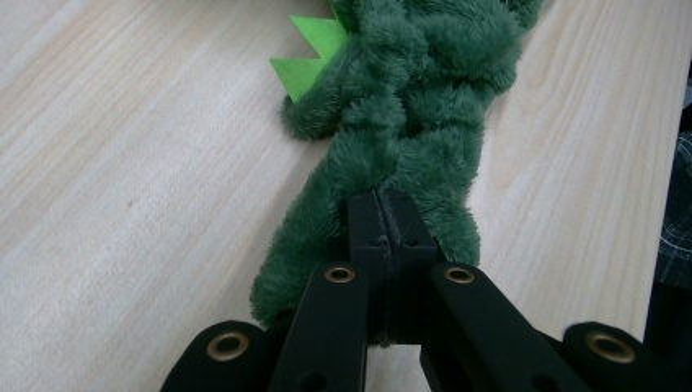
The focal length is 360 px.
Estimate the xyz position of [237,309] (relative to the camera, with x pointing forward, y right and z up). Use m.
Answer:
(0.101, -0.031, -0.032)

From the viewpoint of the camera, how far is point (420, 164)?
0.318 feet

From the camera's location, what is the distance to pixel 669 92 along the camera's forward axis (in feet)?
0.544

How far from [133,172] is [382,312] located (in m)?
0.085

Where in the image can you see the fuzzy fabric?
(416, 90)

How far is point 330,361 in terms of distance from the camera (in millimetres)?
49

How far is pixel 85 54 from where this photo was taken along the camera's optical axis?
11.5 cm

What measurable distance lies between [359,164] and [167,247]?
61 millimetres

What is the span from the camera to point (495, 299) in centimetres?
6.2

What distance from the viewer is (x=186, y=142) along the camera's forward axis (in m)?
0.113

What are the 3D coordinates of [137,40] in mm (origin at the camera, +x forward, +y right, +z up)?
(120, -71, 53)

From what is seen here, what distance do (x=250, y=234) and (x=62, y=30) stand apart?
92 millimetres

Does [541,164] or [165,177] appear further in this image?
[541,164]

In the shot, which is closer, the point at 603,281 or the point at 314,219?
the point at 314,219

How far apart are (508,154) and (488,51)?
0.049 meters

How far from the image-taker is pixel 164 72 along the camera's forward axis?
118 mm

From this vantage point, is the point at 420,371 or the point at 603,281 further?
the point at 603,281

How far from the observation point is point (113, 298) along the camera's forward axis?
3.80 inches
